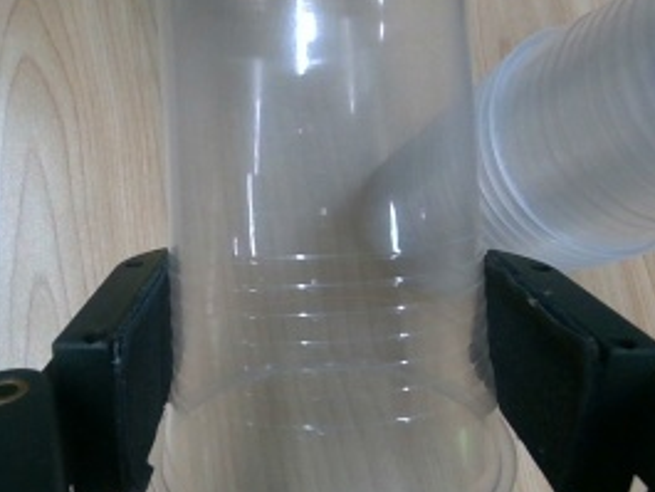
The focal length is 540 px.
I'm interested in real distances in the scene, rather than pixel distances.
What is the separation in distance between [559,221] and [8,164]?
18.8 centimetres

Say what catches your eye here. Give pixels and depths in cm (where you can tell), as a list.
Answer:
- single clear cup (322,216)
- held cup (643,127): 12.2 cm

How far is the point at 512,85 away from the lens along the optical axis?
0.155 metres

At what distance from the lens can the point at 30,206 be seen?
0.630 ft

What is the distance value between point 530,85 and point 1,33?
0.193 m

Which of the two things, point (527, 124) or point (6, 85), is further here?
point (6, 85)

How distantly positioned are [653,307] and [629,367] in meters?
0.252

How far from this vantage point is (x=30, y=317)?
7.26 inches

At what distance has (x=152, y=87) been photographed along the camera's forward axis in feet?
0.712

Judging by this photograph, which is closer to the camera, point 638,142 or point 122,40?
point 638,142

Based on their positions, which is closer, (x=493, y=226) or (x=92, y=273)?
(x=493, y=226)

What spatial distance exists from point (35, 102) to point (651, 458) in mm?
218

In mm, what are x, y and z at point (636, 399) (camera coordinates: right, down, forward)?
(35, 18, 64)

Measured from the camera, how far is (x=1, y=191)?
0.189 meters

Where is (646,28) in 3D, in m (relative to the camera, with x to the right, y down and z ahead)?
(0.067, -0.046, 0.122)

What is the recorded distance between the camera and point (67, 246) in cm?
19.4

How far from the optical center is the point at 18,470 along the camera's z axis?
0.050m

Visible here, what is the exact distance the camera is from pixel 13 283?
18.5 centimetres
